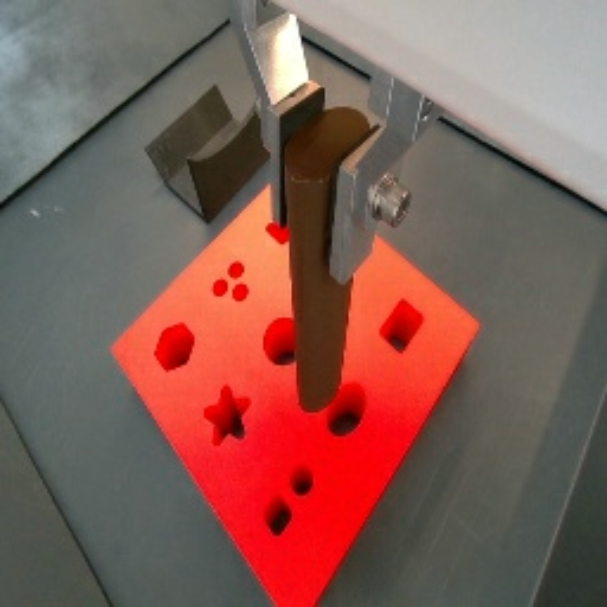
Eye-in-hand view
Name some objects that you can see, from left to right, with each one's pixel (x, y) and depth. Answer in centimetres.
- brown curved holder: [207, 155], 39.9 cm
- red board with holes: [212, 359], 31.5 cm
- brown curved holder: [314, 155], 12.5 cm

